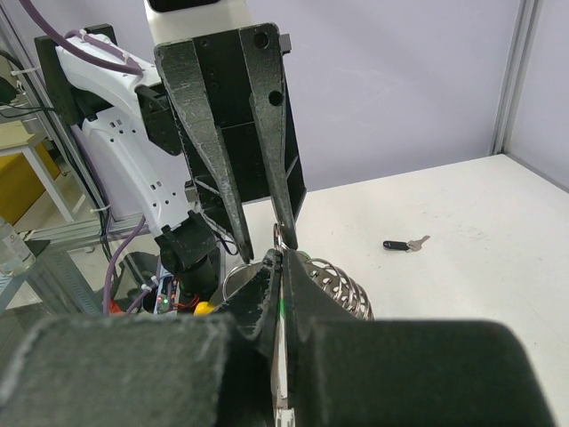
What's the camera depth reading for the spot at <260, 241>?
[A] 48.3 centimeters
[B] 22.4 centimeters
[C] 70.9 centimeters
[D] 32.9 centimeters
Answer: C
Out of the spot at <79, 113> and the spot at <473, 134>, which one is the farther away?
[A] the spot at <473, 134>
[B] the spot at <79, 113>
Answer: A
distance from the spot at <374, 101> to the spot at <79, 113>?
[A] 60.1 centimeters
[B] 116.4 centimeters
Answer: A
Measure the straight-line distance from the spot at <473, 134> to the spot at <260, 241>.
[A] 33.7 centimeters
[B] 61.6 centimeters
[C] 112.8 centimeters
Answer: B
